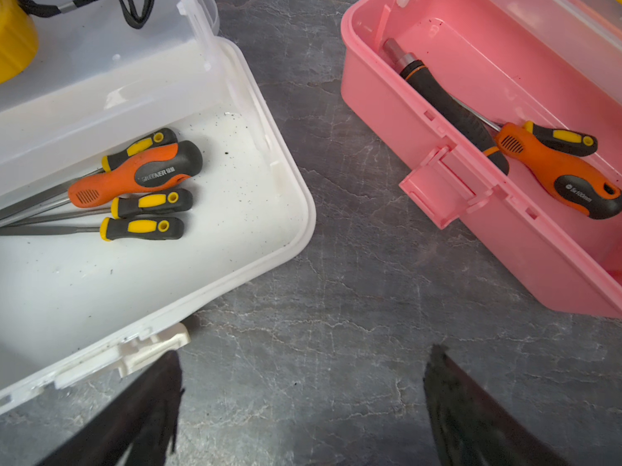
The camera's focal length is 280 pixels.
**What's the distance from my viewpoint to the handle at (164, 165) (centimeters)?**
21.2

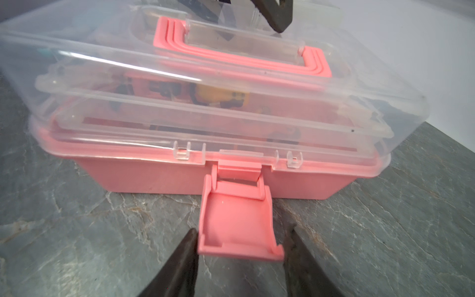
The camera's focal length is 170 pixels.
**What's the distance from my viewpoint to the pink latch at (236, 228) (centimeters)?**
9.7

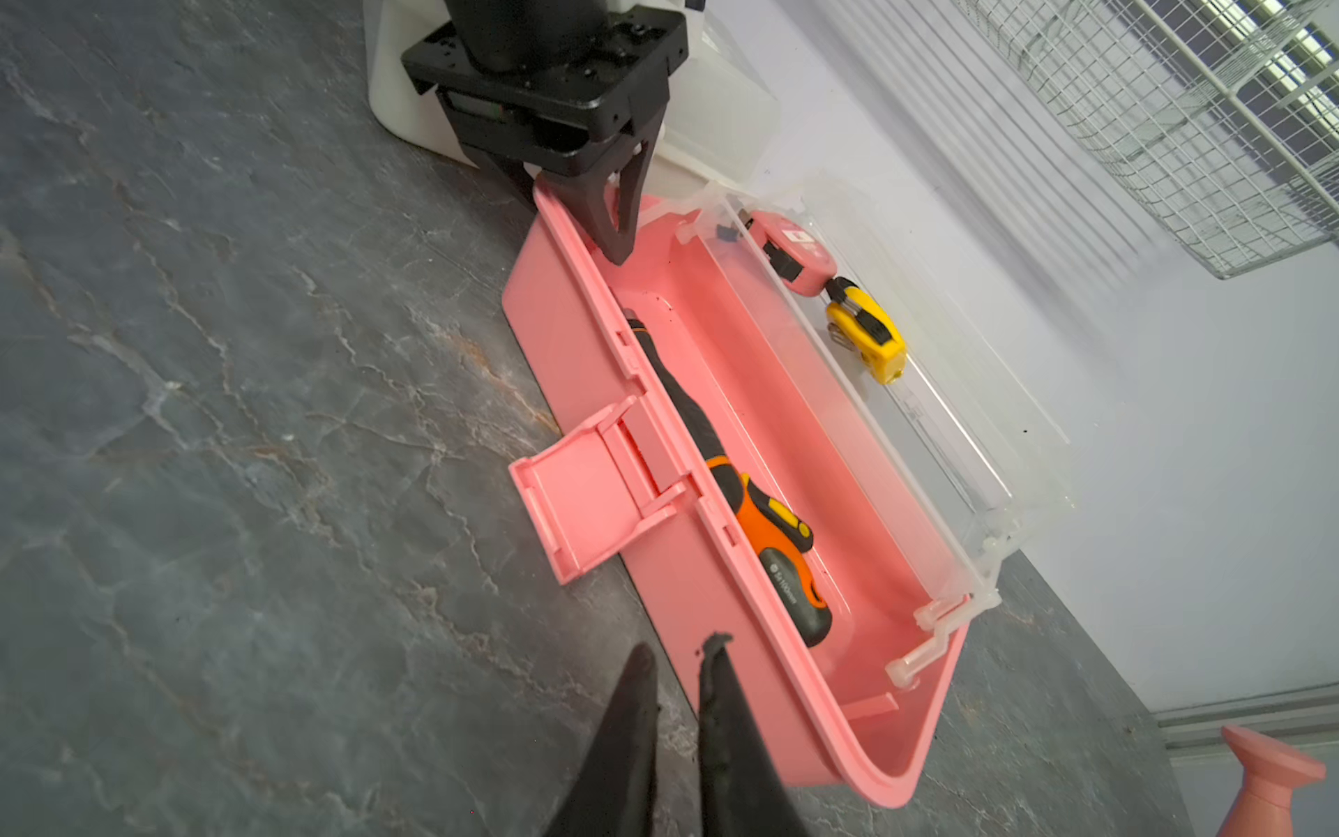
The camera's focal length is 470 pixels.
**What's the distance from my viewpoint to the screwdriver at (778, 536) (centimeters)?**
24.0

